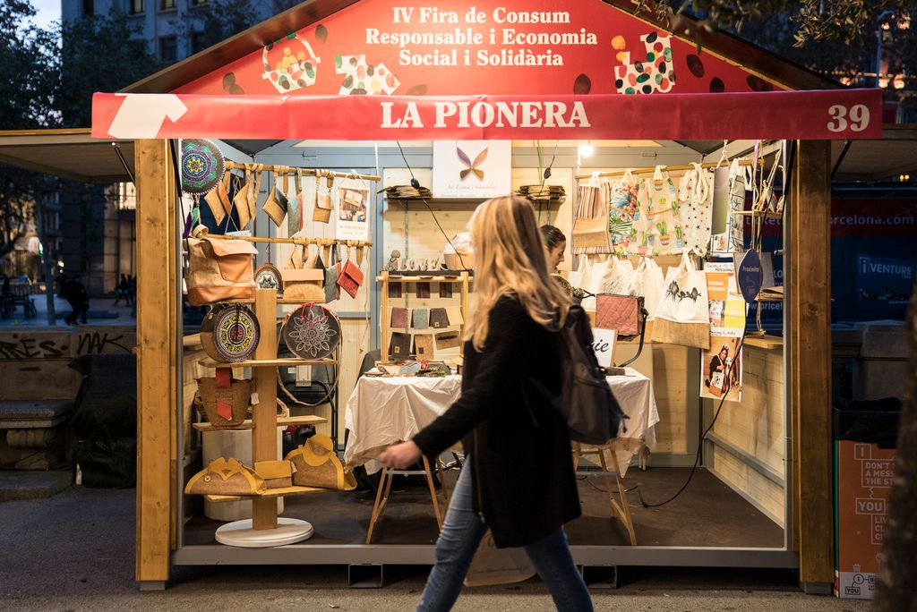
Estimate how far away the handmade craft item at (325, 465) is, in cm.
482.0
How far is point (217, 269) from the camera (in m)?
4.530
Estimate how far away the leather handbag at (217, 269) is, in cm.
460.0
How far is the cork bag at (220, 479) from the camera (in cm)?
464.0
